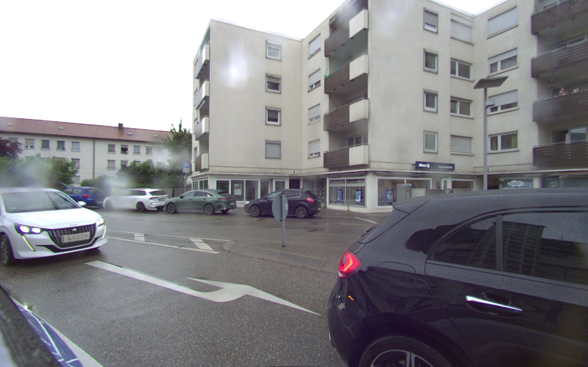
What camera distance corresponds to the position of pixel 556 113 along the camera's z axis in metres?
18.2

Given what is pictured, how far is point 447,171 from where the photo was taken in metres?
21.7

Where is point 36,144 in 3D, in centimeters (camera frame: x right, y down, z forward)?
(-3827, -553, 4616)

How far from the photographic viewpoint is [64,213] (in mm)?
6525

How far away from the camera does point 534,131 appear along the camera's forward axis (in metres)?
19.6

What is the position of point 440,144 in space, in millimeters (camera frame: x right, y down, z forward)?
(10560, -2564, 21417)

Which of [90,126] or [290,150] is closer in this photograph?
[290,150]

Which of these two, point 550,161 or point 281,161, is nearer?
point 550,161

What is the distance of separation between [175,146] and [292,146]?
1835 cm

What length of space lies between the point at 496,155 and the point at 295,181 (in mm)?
16448

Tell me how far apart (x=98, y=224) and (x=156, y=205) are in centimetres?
1285

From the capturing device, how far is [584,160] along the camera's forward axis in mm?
17072

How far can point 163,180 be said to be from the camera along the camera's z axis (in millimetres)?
36289

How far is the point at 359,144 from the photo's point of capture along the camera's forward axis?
23323 millimetres

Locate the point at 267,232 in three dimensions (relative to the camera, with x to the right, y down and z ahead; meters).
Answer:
(-0.73, 1.61, 10.07)

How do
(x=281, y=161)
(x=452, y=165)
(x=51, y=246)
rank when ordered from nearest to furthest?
1. (x=51, y=246)
2. (x=452, y=165)
3. (x=281, y=161)

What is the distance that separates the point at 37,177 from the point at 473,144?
40449 mm

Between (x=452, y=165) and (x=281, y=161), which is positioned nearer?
(x=452, y=165)

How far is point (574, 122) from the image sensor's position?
18932 mm

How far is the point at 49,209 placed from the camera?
21.9 ft

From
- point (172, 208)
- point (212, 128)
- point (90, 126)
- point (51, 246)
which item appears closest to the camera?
point (51, 246)

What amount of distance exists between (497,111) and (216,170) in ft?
68.5

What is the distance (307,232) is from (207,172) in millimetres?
15945
